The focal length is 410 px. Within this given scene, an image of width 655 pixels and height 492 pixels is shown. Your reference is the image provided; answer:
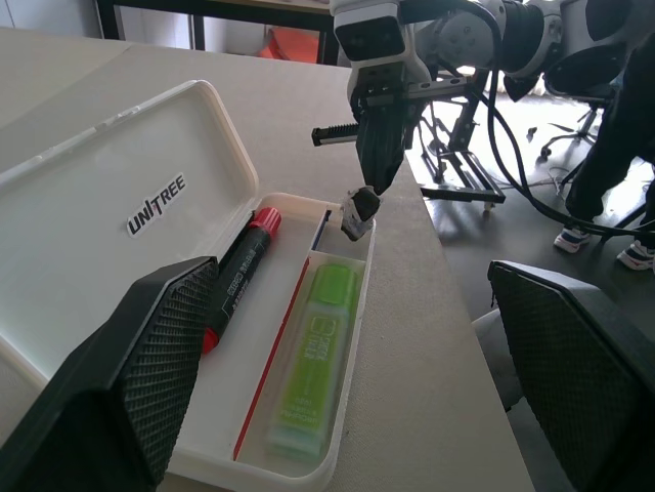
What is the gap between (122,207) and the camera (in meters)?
0.191

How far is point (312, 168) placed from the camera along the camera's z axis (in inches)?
14.12

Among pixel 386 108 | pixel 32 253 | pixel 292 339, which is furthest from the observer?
pixel 386 108

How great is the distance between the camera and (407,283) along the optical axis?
26.5cm

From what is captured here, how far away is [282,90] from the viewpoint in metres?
0.542

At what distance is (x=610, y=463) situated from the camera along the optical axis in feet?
0.201

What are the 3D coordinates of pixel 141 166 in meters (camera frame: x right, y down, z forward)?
(-0.095, -0.041, 0.206)

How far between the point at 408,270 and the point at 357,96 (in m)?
0.137

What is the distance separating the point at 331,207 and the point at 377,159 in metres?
0.052

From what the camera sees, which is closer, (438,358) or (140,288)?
(140,288)

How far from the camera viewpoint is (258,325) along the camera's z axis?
220 millimetres

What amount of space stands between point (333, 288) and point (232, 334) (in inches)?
2.32

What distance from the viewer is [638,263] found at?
133.1cm

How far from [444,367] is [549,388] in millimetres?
148

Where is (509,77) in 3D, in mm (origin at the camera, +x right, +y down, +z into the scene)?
(164, -153, 360)

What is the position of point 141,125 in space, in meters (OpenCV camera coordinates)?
(-0.096, -0.063, 0.209)

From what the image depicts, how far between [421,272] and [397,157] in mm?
91

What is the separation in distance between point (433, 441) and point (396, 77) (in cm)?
23.8

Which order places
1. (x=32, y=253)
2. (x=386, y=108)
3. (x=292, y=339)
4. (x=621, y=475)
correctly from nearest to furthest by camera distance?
(x=621, y=475) < (x=32, y=253) < (x=292, y=339) < (x=386, y=108)

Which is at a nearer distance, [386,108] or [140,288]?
[140,288]

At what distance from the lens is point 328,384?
184mm

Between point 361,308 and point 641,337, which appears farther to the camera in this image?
point 361,308

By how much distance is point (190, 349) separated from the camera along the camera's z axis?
3.28 inches
